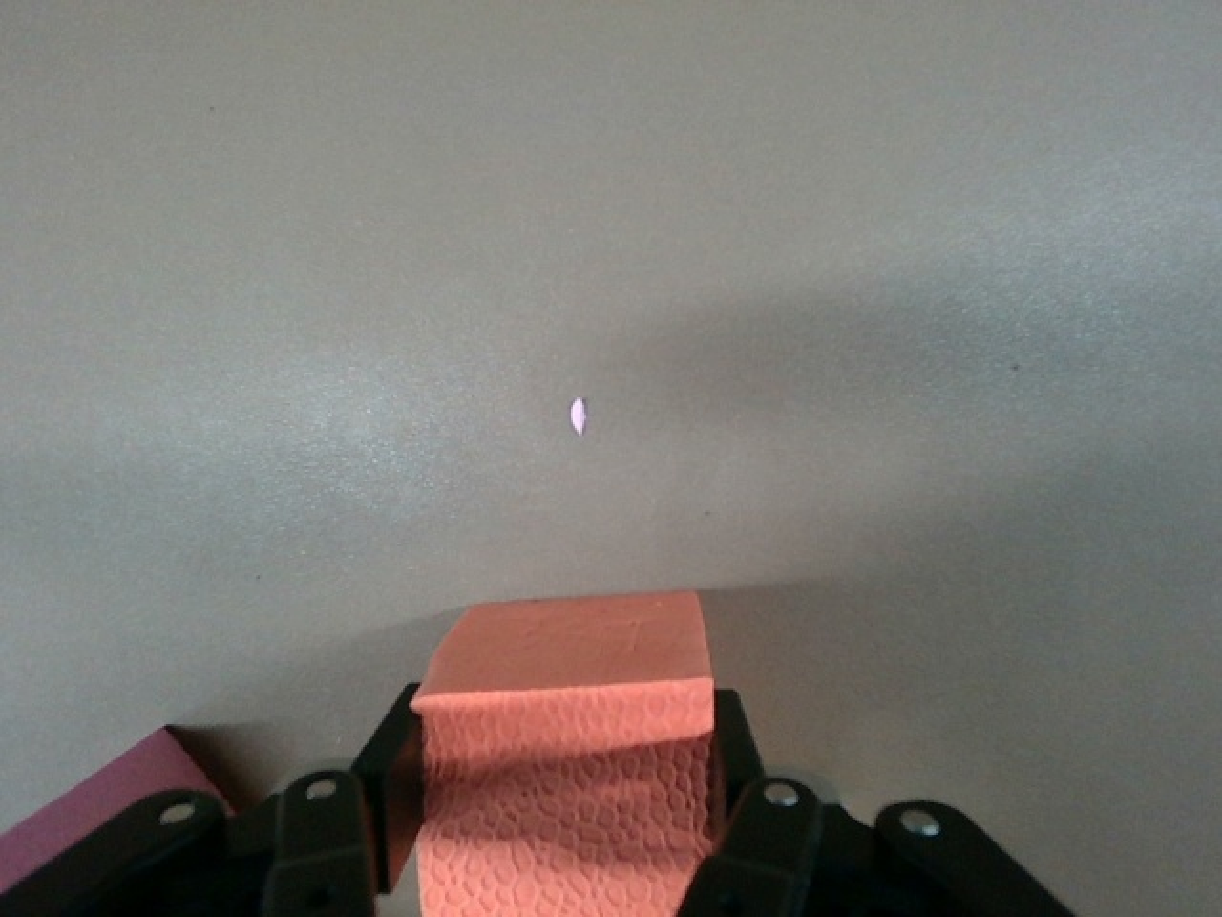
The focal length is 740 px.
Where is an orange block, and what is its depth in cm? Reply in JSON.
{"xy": [566, 707], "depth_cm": 14.0}
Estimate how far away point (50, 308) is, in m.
0.20
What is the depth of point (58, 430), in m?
0.20
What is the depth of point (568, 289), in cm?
18.8
